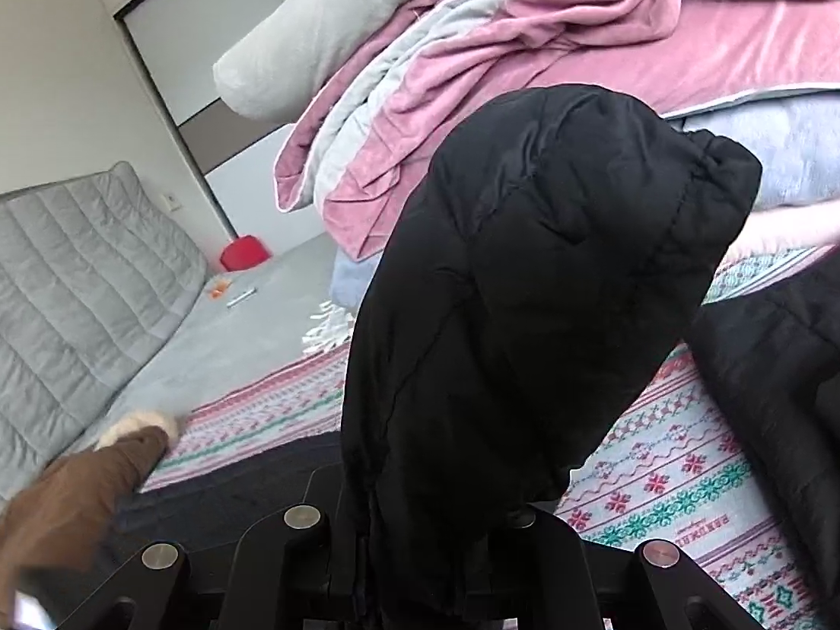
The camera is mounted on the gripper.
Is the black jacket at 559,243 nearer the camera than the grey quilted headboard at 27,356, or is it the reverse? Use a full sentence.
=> Depth-wise, of the black jacket at 559,243 and the grey quilted headboard at 27,356, the nearer is the black jacket.
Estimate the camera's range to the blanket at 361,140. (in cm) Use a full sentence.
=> From where the picture was taken, the blanket at 361,140 is about 54.3 cm away.
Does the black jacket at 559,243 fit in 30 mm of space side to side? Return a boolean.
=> False
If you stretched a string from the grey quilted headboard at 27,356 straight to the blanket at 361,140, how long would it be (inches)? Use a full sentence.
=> Going straight from the grey quilted headboard at 27,356 to the blanket at 361,140 covers 37.6 in.
